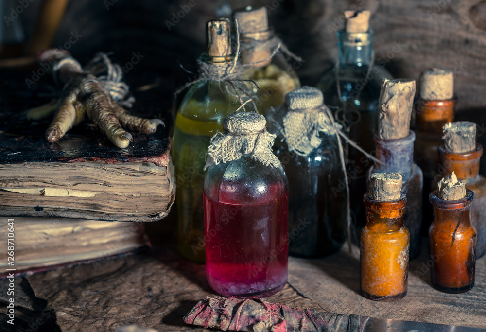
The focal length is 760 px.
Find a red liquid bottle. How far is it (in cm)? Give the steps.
Pixel: (246, 226)
Edge pixels: (242, 112), (246, 296)
Apparent size = √((246 - 242)² + (296 - 112)²) = 184 px
True size ≈ 12.0 cm
Depth = focal length × true size / apparent size = 760 × 12.0 / 184 = 49.6 cm
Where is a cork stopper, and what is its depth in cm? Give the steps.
Pixel: (395, 108)
Edge pixels: (390, 139), (400, 78)
Apparent size = √((400 - 390)² + (139 - 78)²) = 62 px
True size ≈ 4.1 cm
Depth = focal length × true size / apparent size = 760 × 4.1 / 62 = 50.3 cm
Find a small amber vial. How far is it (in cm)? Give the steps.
Pixel: (385, 250)
Edge pixels: (384, 300), (385, 201)
Apparent size = √((385 - 384)² + (300 - 201)²) = 99 px
True size ≈ 6.3 cm
Depth = focal length × true size / apparent size = 760 × 6.3 / 99 = 48.4 cm
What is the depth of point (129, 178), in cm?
49.3
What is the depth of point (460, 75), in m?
0.588
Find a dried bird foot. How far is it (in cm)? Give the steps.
Pixel: (91, 105)
Edge pixels: (39, 58), (150, 132)
Apparent size = √((150 - 39)² + (132 - 58)²) = 133 px
True size ≈ 9.5 cm
Depth = focal length × true size / apparent size = 760 × 9.5 / 133 = 54.3 cm
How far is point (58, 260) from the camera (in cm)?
54.9
